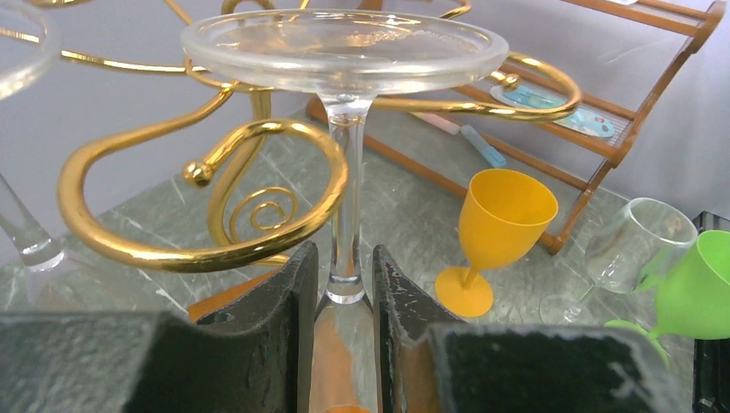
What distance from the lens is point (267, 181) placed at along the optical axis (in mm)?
575

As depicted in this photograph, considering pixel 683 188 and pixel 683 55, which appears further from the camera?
pixel 683 188

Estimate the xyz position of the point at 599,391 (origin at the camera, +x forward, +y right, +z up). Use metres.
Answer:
(0.031, 0.020, -0.015)

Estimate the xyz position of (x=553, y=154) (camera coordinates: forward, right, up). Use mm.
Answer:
(712, 366, 105)

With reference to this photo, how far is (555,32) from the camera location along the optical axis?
24.36 inches

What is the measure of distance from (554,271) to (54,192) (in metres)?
0.647

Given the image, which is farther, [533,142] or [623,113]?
[533,142]

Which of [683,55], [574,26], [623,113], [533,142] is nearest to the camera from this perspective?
[683,55]

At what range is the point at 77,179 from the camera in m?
0.071

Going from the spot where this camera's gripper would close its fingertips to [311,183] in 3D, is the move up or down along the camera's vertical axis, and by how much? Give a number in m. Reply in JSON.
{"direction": "up", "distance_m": 0.057}

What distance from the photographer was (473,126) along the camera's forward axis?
2.415ft

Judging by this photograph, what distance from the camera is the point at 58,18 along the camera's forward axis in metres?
0.365

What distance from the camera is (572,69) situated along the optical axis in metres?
0.634

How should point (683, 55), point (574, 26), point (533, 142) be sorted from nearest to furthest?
point (683, 55)
point (574, 26)
point (533, 142)

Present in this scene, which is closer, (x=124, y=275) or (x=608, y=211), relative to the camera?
(x=124, y=275)

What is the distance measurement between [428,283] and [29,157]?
0.478m

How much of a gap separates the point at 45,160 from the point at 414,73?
1.639 feet

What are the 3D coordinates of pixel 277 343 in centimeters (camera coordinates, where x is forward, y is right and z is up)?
(7.1, -1.7, -2.6)

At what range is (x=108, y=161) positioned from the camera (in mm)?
475

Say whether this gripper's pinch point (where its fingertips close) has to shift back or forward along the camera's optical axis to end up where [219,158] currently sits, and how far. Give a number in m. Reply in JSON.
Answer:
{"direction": "back", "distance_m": 0.070}

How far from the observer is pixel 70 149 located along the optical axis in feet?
1.417

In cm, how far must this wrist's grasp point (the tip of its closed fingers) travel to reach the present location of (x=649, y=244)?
31.3

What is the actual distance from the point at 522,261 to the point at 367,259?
218 millimetres

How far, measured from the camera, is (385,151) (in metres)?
0.640

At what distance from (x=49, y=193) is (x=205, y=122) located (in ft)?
0.714

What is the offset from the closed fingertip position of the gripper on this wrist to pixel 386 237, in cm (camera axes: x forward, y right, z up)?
(37.1, 3.8, -2.2)

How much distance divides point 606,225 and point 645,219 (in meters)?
0.032
